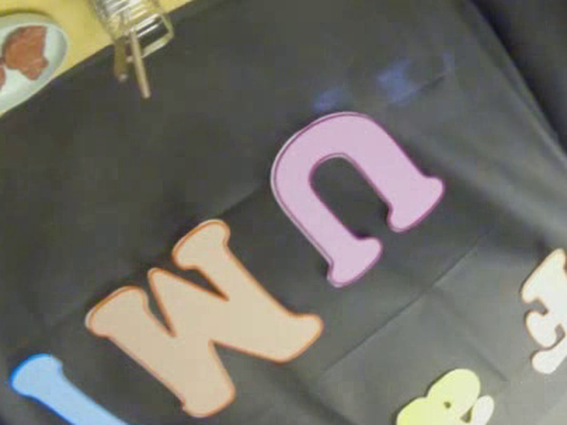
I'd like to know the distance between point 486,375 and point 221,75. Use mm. 985
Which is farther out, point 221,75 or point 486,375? point 486,375
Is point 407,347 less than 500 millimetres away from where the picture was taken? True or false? false
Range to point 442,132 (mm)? 933
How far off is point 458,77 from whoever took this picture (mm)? 913
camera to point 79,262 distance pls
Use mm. 822
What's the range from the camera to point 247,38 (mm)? 844
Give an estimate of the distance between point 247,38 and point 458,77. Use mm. 471
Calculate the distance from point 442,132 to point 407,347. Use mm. 556
